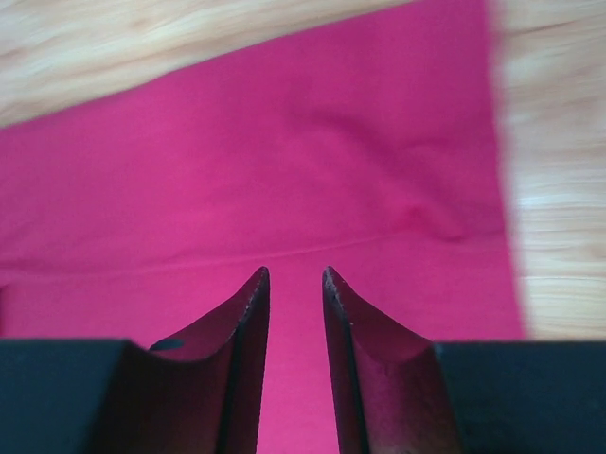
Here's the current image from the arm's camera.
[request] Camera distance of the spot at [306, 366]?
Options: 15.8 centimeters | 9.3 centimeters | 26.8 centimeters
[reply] 26.8 centimeters
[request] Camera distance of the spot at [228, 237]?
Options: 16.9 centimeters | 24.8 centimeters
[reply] 24.8 centimeters
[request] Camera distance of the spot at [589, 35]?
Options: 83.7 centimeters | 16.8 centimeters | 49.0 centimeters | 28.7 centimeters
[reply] 16.8 centimeters
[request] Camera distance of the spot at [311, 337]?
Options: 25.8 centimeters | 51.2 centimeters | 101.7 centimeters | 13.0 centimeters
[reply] 25.8 centimeters
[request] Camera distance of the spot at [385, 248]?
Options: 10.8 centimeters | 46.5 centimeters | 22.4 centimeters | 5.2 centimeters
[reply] 22.4 centimeters
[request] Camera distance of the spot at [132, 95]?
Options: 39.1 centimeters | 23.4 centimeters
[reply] 23.4 centimeters
